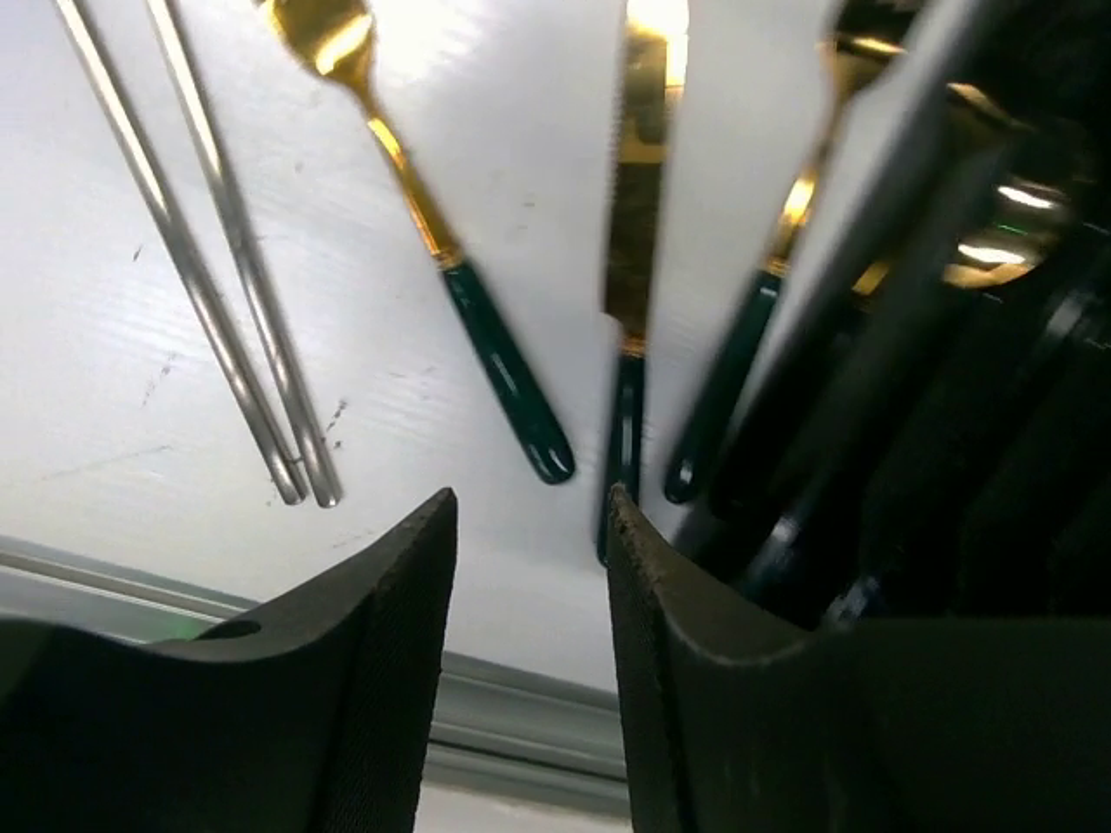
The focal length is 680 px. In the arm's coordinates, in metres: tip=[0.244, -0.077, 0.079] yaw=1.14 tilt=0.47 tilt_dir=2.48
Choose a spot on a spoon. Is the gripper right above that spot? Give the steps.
Spoon: at (330, 33)
Going straight down, the gripper lands at: (511, 381)
Offset right in the image ≈ -0.044 m
Offset up in the image ≈ 0.096 m
Image right, in the arm's axes = (cos(yaw), sin(yaw)) = (cos(1.14), sin(1.14)) = (0.418, 0.909)
Image up, in the arm's axes = (-sin(yaw), cos(yaw)) = (-0.909, 0.418)
Move = offset right × image right + offset up × image up = -0.044 × (0.418, 0.909) + 0.096 × (-0.909, 0.418) = (-0.106, 0.000) m
New position = tip + move = (0.244, -0.077) + (-0.106, 0.000) = (0.138, -0.077) m
Distance to move = √((-0.106)² + 0.000²) = 0.106 m
Lined up (within 0.02 m)? 0.106 ≥ 0.02, so no
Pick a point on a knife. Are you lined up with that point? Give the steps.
Knife: at (653, 68)
Going straight down, the gripper lands at: (511, 381)
Offset right in the image ≈ 0.041 m
Offset up in the image ≈ 0.088 m
Image right, in the arm's axes = (cos(yaw), sin(yaw)) = (cos(1.14), sin(1.14)) = (0.418, 0.909)
Image up, in the arm's axes = (-sin(yaw), cos(yaw)) = (-0.909, 0.418)
Move = offset right × image right + offset up × image up = 0.041 × (0.418, 0.909) + 0.088 × (-0.909, 0.418) = (-0.063, 0.074) m
New position = tip + move = (0.244, -0.077) + (-0.063, 0.074) = (0.181, -0.003) m
Distance to move = √((-0.063)² + 0.074²) = 0.097 m
Lined up (within 0.02 m)? 0.097 ≥ 0.02, so no
